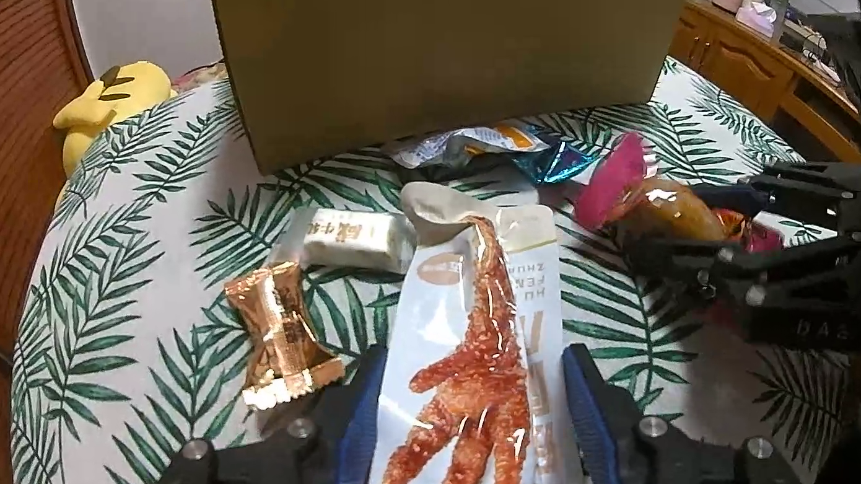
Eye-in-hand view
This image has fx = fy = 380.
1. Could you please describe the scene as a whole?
Several wrapped snacks, including a packaged chicken foot and a shiny copper-coloured packet, lie on a leaf-patterned tablecloth. A large brown box stands behind them, and a yellow plush toy is visible at the left. Black gripper parts appear at the bottom, and another black mechanical device reaches in from the right.
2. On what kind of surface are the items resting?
The items are resting on a table covered with a white cloth bearing a green leaf pattern.
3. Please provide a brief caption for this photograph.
Packaged snacks before a robotic gripper
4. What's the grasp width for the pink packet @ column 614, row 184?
1.8 cm.
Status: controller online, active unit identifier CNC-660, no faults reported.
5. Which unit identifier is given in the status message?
The unit identifier given is CNC-660.
